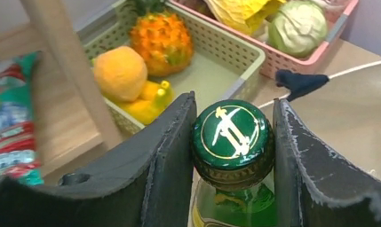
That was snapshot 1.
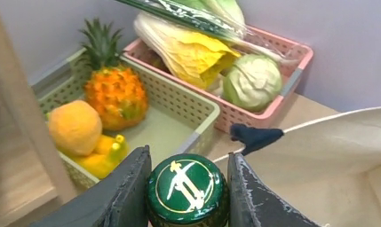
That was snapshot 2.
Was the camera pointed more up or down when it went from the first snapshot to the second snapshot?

Up.

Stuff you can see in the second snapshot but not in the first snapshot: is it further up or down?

Up.

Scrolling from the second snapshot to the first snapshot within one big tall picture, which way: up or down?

Down.

